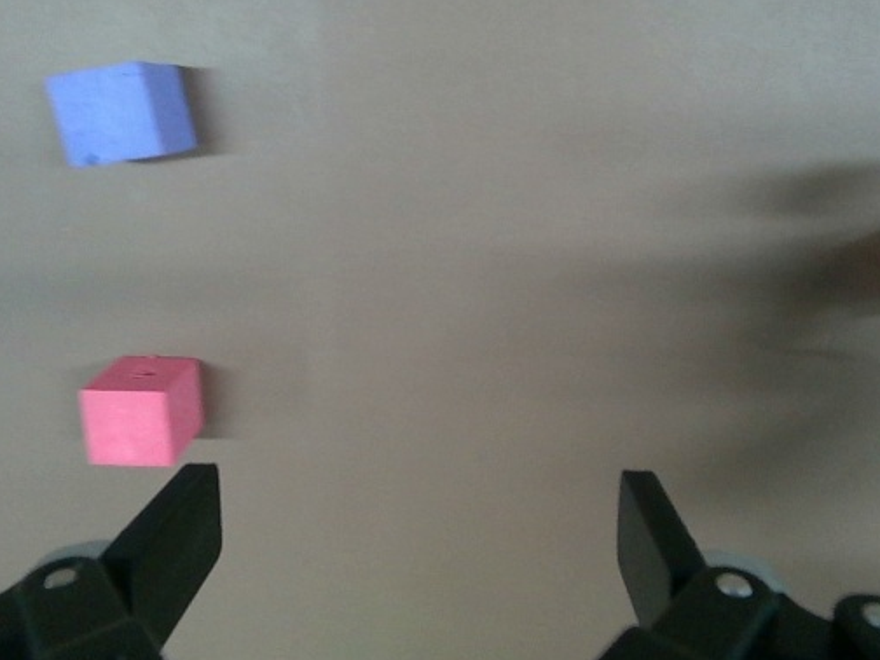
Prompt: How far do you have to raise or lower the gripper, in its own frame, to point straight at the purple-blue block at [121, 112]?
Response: 12.7 cm up

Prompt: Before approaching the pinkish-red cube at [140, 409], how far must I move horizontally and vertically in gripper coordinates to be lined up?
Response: 21.8 cm left / 7.6 cm down

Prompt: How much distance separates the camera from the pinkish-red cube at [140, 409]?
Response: 47.5 cm

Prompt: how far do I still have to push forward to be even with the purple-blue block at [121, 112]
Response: 27.3 cm

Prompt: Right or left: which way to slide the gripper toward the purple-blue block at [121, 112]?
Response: Left

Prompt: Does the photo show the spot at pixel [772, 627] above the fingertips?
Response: No

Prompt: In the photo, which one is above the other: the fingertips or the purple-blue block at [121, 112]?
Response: The purple-blue block at [121, 112]

